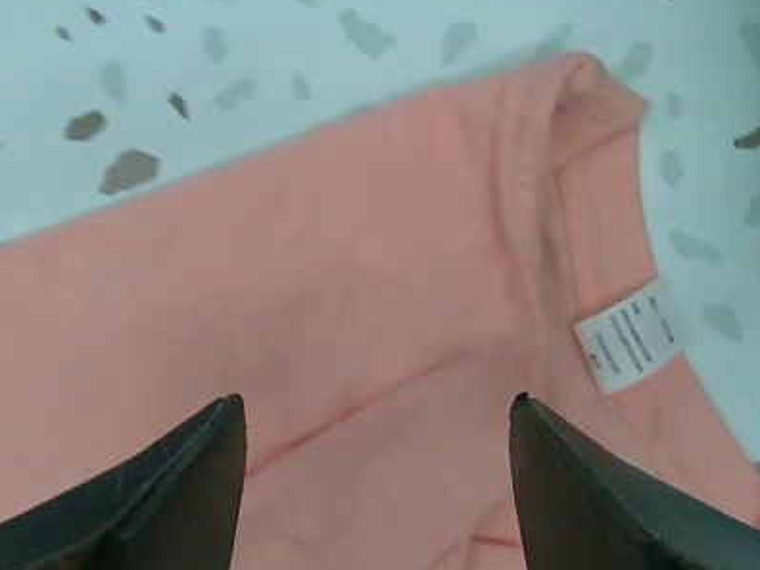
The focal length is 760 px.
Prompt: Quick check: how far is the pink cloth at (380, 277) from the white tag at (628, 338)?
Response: 8.2 cm

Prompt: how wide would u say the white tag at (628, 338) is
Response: 3.3 cm

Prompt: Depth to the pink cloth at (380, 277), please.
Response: 24.4 cm

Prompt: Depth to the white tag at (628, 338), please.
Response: 24.1 cm

